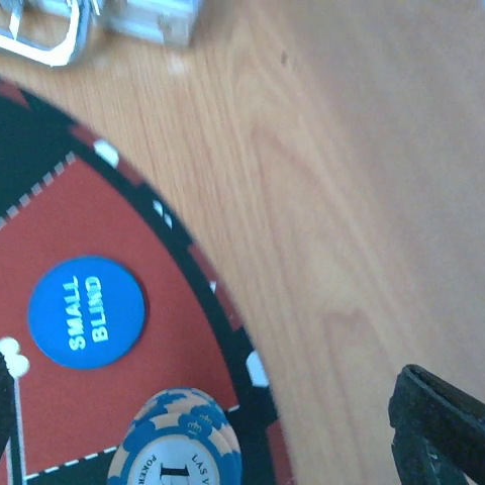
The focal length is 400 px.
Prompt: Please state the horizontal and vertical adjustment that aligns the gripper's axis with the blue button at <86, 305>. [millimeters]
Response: It's 51 mm to the left and 31 mm down in the gripper's frame.

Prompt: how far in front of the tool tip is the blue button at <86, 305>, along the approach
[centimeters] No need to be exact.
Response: Looks like 7 cm.

